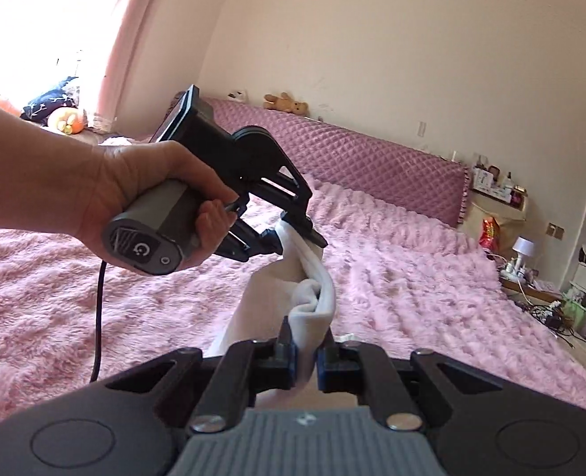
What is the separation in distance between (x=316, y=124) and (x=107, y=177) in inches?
79.27

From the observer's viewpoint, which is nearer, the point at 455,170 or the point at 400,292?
the point at 400,292

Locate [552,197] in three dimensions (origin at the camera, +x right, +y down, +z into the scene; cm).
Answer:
(194.9, -32.8, 195.0)

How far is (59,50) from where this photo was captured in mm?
1583

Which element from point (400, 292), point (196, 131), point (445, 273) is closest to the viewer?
point (196, 131)

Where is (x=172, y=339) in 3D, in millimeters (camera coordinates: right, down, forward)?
(-144, 119, 367)

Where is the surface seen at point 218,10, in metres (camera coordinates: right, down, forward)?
(-0.596, -1.776, 2.125)

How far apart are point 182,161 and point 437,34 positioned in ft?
8.189

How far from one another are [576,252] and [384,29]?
227.2 cm

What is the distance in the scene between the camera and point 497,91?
1.915 m

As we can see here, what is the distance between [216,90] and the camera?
2311 mm

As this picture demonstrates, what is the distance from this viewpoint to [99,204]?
0.156m

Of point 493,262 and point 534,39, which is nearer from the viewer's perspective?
point 493,262

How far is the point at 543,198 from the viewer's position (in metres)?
1.966

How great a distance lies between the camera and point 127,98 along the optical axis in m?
1.626

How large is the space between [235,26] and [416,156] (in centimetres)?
167.3

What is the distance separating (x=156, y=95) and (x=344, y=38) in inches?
53.22

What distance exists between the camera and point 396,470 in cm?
4.2

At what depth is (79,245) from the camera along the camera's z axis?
51.1 cm

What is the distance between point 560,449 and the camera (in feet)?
0.117

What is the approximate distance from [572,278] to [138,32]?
11.383 feet

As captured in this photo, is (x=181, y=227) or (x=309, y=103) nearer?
(x=181, y=227)

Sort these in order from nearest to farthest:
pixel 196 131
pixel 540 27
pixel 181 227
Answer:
pixel 181 227 < pixel 196 131 < pixel 540 27
